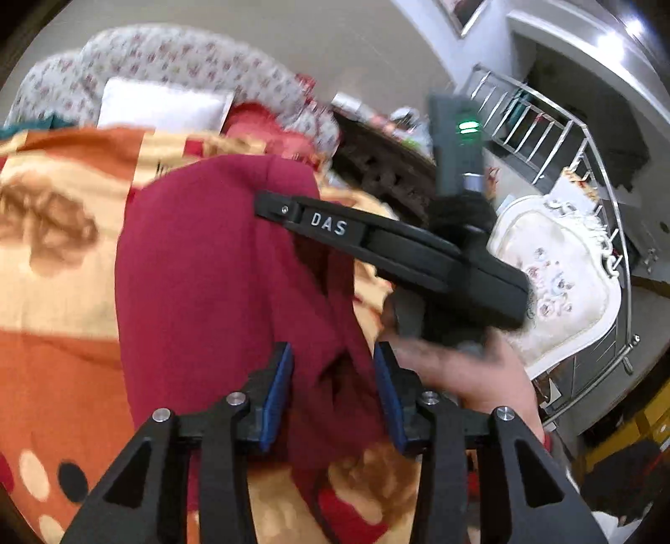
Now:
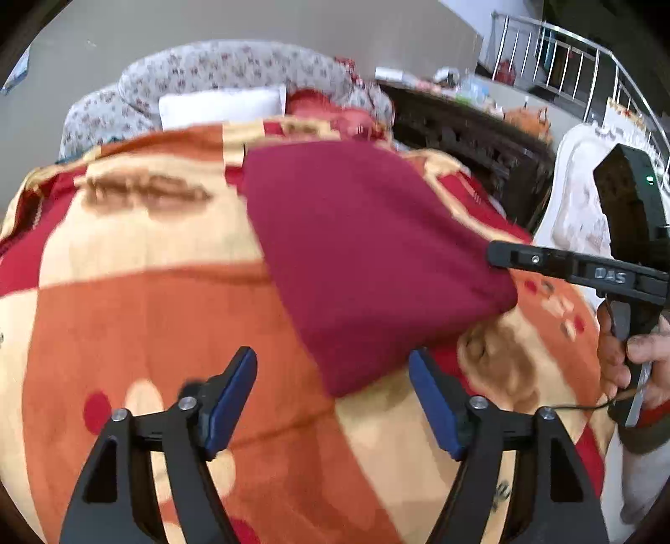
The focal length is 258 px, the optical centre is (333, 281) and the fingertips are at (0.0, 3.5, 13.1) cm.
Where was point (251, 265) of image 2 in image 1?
[113, 346]
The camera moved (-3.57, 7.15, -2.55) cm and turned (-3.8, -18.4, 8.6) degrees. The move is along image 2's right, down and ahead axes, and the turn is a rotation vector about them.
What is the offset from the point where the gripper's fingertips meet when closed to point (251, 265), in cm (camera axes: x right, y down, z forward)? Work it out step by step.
Same point in image 1: (113, 346)
Lens distortion: too large to triangulate
Depth ~ 21.1 cm
Right of the camera ~ -7.0 cm
Down from the camera ~ -1.4 cm
From the fingertips = (right, down, depth) - fingertips = (-7.0, -1.4, 21.1) - (0.0, 3.5, 13.1) = (-7.0, -4.9, 8.0) cm
Between the fingers? no
